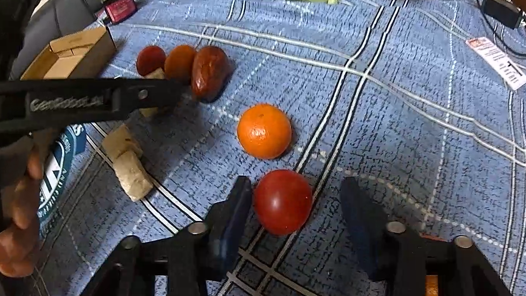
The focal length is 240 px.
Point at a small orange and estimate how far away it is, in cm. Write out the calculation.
Position in the image: (263, 128)
Endpoints: (239, 122), (290, 139)
Apparent span = sqrt((290 - 239)^2 + (139 - 122)^2) = 54 px
Actual span ≈ 3.1 cm
Distance = focal length * actual span / apparent span = 240 * 3.1 / 54 = 13.8 cm
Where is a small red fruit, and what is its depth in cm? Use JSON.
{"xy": [151, 56], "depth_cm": 18.8}
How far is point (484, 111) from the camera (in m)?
0.15
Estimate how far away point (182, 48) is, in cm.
17.7
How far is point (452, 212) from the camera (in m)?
0.11
